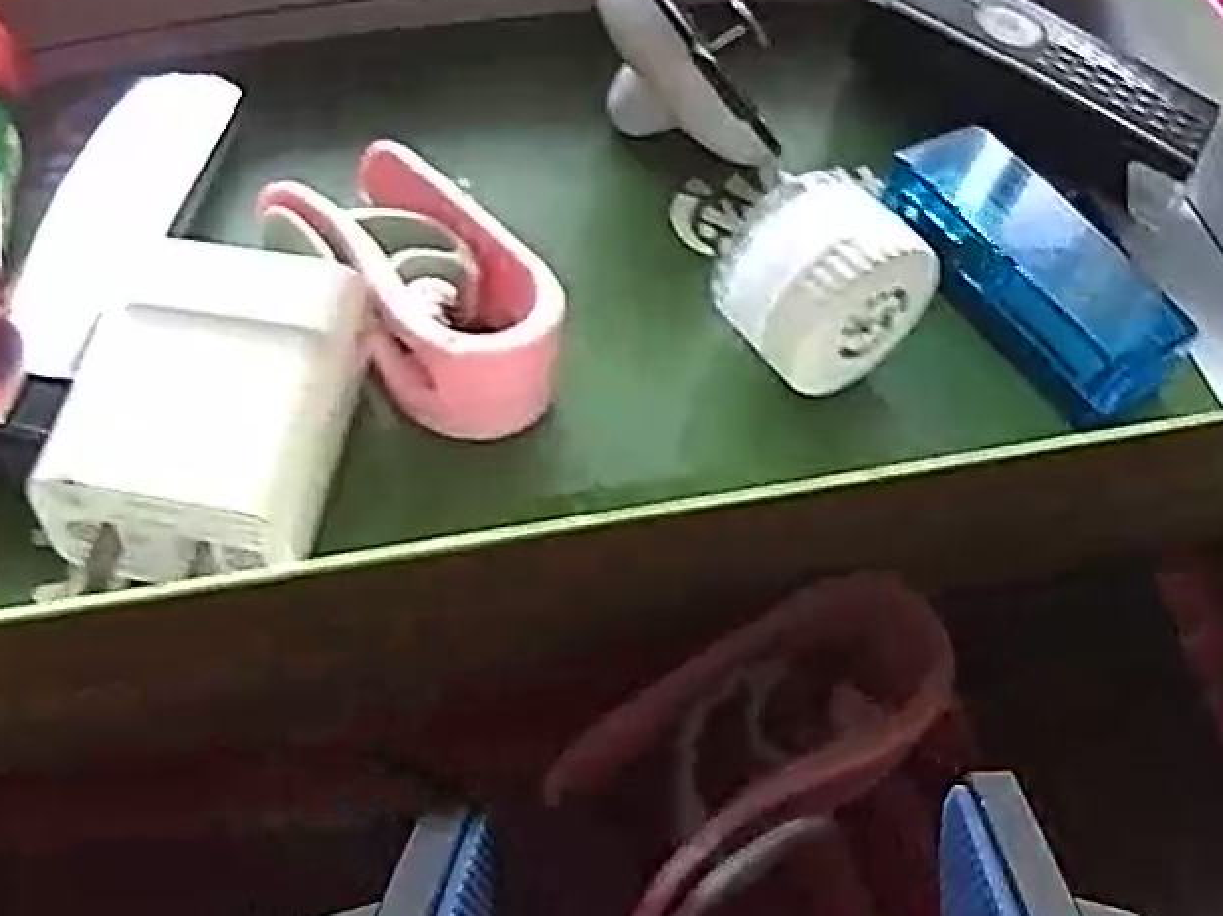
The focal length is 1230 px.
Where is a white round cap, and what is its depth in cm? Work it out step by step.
Pixel: (839, 288)
Opposite edges: (753, 350), (891, 211)
Size in pixels = √((891 − 753)² + (350 − 211)²) = 196 px
Physical size ≈ 2.7 cm
Distance = focal length × physical size / size in pixels = 1230 × 2.7 / 196 = 16.9 cm
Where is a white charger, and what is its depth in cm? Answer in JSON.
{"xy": [195, 417], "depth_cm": 13.2}
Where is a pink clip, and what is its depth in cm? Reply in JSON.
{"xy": [900, 681], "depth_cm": 13.7}
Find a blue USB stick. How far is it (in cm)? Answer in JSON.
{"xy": [1047, 268], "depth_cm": 17.9}
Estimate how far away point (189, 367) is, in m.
0.136
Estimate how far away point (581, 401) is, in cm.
16.8
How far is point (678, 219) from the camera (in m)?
0.192
